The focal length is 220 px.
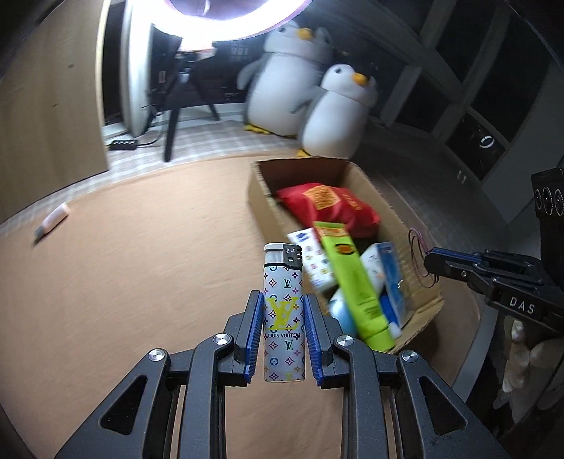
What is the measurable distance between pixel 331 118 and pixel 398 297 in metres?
0.308

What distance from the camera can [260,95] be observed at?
1.245 feet

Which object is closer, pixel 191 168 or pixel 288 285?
pixel 288 285

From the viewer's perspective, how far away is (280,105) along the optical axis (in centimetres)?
37.8

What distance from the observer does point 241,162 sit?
36.1 centimetres

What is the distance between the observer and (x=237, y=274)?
24.3 centimetres

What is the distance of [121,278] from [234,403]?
0.183 meters

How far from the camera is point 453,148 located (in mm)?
1067

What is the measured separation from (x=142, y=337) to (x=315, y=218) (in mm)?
236

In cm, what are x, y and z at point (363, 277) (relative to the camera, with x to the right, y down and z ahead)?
(8.7, 4.0, 22.3)

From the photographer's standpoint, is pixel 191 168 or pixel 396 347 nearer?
pixel 396 347

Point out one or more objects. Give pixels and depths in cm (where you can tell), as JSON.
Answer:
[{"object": "green tube", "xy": [353, 282], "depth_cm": 21.3}, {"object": "small pink bottle", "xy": [53, 222]}, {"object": "cardboard box", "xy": [259, 192], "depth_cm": 25.3}, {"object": "white patterned lighter", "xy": [284, 304], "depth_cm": 11.3}, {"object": "hair tie", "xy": [418, 258]}]

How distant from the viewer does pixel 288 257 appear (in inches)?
4.91

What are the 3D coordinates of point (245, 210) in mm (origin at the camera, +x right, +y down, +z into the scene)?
(-53, -42, 300)

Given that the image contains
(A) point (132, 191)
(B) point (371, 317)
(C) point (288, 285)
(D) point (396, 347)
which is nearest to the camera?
(C) point (288, 285)

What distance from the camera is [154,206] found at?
10.39 inches

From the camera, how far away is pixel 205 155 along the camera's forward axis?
35.6cm

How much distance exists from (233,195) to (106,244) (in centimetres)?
19.7
